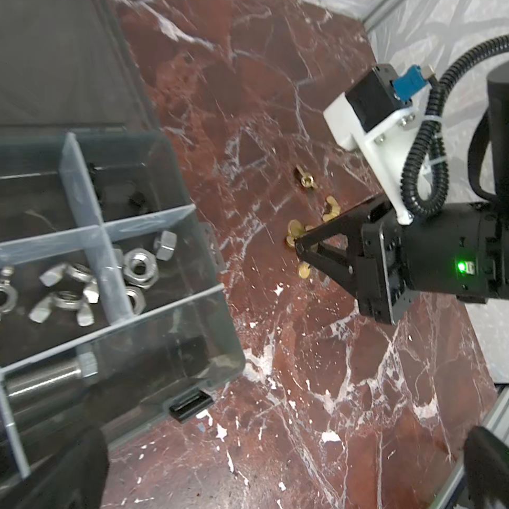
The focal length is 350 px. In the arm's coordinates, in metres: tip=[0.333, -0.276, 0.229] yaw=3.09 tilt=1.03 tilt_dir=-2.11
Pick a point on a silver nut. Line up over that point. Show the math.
Silver nut: at (167, 239)
Going straight down, the gripper lands at: (96, 423)
Error right in the picture ≈ 0.022 m
Error up in the picture ≈ 0.131 m
Picture right, in the arm's axes = (cos(yaw), sin(yaw)) = (cos(3.09), sin(3.09)) = (-0.999, 0.052)
Picture up, in the arm's axes = (-sin(yaw), cos(yaw)) = (-0.052, -0.999)
Move = error right · picture right + error up · picture up = 0.022 · (-0.999, 0.052) + 0.131 · (-0.052, -0.999) = (-0.029, -0.130) m
Target = tip + move = (0.333, -0.276) + (-0.029, -0.130) = (0.304, -0.406) m
Length of the move = √((-0.029)² + (-0.130)²) = 0.133 m
Already lined up (within 0.02 m)? 0.133 ≥ 0.02, so no
